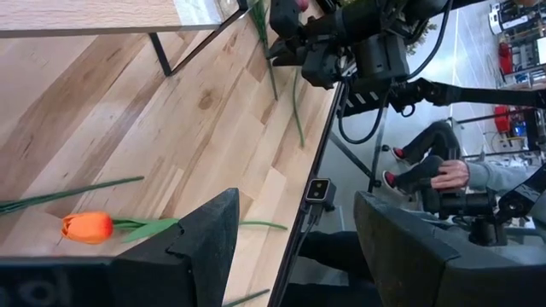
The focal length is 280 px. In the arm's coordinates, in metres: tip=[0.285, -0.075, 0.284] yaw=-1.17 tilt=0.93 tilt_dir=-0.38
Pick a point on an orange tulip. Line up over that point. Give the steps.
Orange tulip: at (88, 226)
Spot straight below the gripper: (112, 219)
Gap right in the image ≈ -0.027 m
Gap up in the image ≈ -0.007 m
Image right, in the arm's axes = (cos(yaw), sin(yaw)) = (cos(-1.17), sin(-1.17)) = (0.390, -0.921)
Image up, in the arm's axes = (-sin(yaw), cos(yaw)) = (0.921, 0.390)
Move = gap right × image right + gap up × image up = -0.027 × (0.390, -0.921) + (-0.007) × (0.921, 0.390) = (-0.017, 0.022) m
New position = tip + move = (0.285, -0.075) + (-0.017, 0.022) = (0.268, -0.053) m
Distance to move = √((-0.017)² + 0.022²) = 0.028 m
Lined up before moving (within 0.02 m)? 0.028 ≥ 0.02, so no
